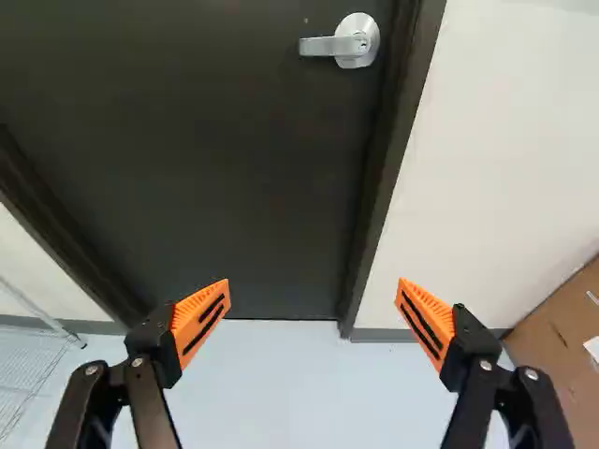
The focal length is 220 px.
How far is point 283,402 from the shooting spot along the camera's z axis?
2.613 ft

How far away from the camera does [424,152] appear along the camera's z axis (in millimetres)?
457

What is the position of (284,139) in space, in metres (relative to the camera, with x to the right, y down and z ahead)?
(-0.055, -0.223, 0.528)

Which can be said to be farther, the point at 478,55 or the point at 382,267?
the point at 382,267

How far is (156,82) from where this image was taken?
460 mm

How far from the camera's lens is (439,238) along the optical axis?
60.5 centimetres

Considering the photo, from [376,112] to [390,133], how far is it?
2.97 inches

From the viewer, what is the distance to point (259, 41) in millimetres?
416

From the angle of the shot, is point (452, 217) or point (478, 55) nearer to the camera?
point (478, 55)

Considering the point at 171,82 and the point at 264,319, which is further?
the point at 264,319

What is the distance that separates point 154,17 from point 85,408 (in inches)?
23.31

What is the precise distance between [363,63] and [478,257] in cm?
60.4

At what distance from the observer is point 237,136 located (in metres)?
0.525

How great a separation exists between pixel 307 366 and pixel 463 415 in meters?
0.933

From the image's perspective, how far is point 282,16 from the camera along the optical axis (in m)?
0.393

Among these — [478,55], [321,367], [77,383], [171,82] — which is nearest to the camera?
[77,383]

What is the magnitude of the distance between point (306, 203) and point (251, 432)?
77.6 centimetres

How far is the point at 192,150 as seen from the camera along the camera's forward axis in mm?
548

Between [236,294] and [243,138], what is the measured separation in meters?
0.629

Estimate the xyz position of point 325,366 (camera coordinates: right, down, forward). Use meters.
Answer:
(0.073, 0.531, 0.892)

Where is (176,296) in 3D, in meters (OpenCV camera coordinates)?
(-0.552, 0.267, 0.940)

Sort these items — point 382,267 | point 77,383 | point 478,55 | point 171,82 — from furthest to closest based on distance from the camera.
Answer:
point 382,267, point 171,82, point 478,55, point 77,383

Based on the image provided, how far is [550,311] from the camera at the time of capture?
2.476ft
